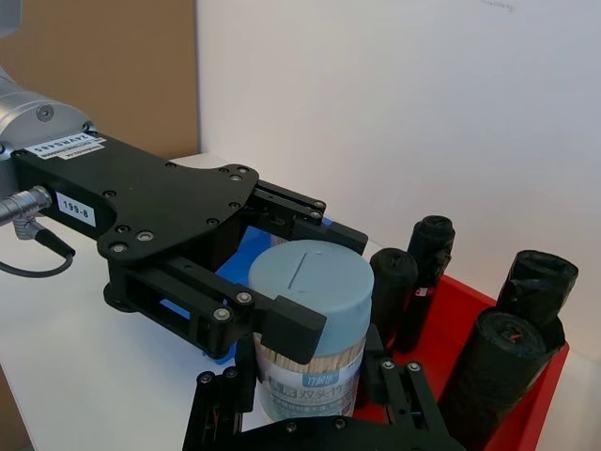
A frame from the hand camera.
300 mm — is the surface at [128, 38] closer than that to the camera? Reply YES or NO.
NO
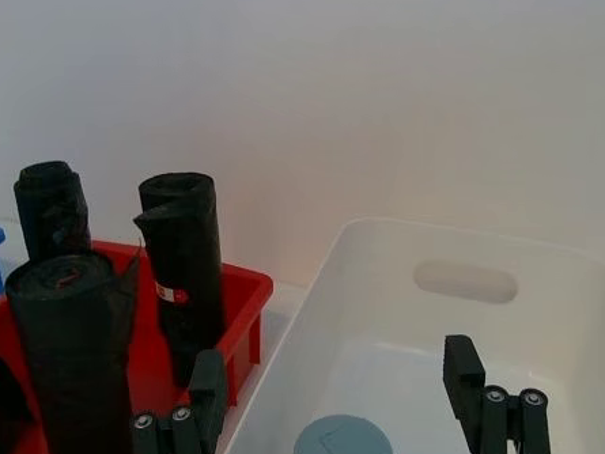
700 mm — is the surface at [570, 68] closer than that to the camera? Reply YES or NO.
YES
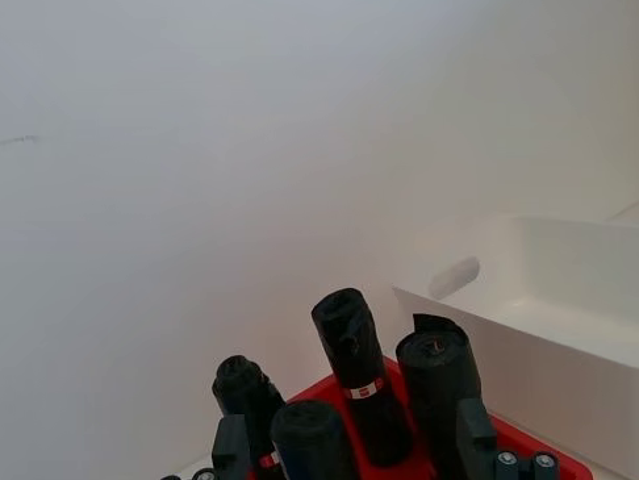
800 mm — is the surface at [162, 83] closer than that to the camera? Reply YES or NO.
YES
